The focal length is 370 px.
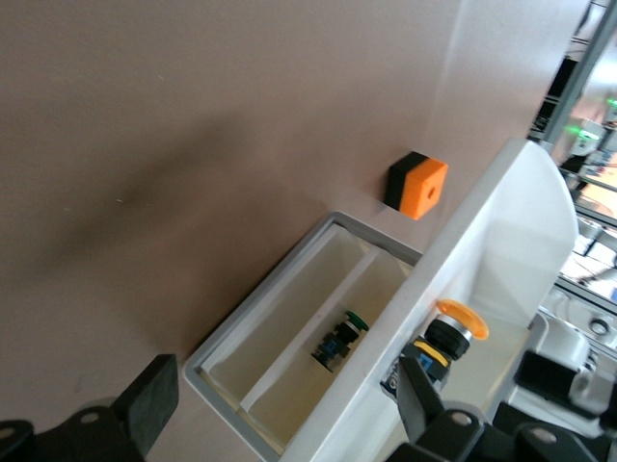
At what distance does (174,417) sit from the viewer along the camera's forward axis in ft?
1.561

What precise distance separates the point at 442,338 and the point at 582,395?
14.7 cm

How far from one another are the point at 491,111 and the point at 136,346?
0.842m

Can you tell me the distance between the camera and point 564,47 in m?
1.049

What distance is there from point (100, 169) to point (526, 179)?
307mm

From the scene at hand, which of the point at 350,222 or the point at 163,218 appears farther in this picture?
the point at 350,222

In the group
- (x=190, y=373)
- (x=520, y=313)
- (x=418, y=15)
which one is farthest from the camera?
(x=418, y=15)

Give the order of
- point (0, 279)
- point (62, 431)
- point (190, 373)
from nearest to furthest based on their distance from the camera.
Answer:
point (62, 431), point (0, 279), point (190, 373)

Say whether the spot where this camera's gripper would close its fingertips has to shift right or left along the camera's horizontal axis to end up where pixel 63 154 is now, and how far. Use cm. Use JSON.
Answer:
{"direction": "left", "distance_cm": 15.0}

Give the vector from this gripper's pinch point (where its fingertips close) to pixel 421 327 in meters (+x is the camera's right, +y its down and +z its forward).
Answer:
(0.087, 0.002, 0.094)

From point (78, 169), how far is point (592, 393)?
0.421 metres

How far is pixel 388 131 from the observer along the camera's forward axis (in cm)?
53.9

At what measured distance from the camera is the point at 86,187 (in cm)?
25.9

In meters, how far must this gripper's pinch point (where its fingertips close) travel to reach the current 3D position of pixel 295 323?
0.341

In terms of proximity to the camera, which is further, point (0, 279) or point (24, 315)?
point (24, 315)

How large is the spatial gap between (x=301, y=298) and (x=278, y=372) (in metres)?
0.115

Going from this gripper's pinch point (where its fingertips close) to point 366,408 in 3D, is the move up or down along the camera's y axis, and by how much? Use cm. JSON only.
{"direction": "down", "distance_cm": 4.7}

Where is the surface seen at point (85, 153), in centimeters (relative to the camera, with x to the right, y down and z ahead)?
(-15.2, -5.5, 24.8)

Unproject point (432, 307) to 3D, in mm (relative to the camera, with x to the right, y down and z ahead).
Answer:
(84, 50, 258)

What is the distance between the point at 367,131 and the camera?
0.497 m

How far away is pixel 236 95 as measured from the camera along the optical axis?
0.315m

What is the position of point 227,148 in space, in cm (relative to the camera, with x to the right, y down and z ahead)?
(-7.6, -7.8, 33.5)

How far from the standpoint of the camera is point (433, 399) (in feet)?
0.385

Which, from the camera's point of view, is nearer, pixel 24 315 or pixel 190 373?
pixel 24 315

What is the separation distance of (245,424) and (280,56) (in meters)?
0.357

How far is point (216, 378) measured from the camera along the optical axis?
42.8 centimetres

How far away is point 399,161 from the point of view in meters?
0.603
